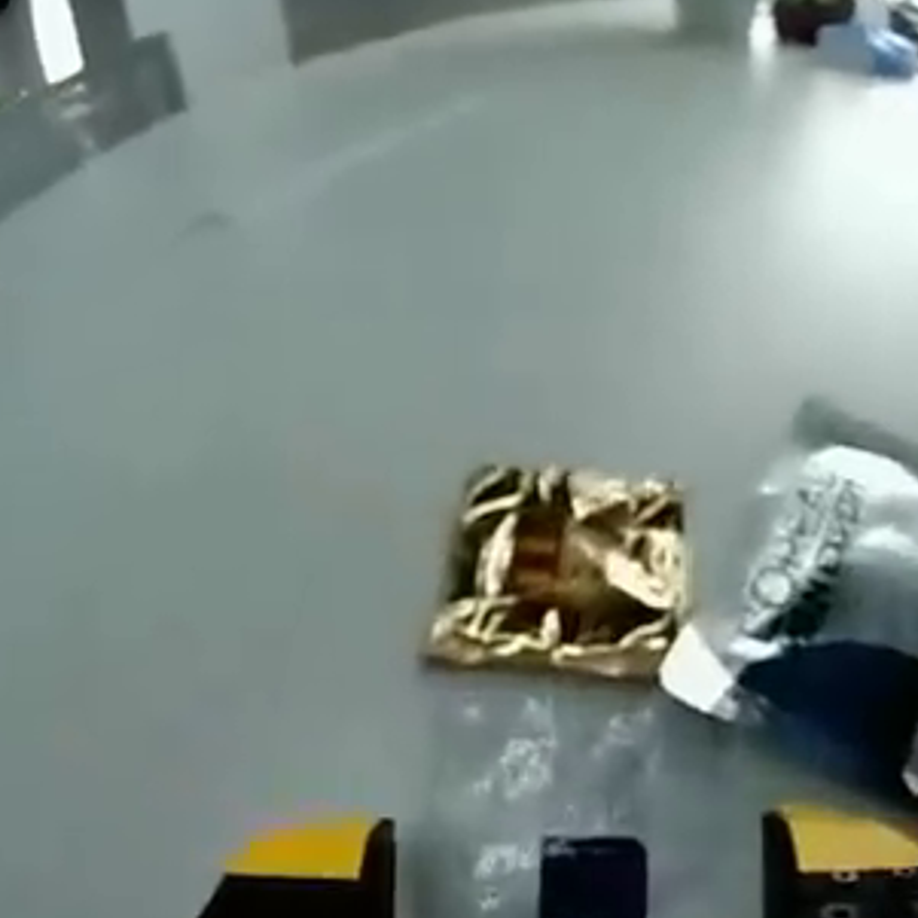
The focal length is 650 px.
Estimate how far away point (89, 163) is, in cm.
57.8
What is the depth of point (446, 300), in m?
0.248
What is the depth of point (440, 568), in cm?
16.9
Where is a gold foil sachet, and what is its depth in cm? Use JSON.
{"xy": [565, 562], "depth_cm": 16.7}
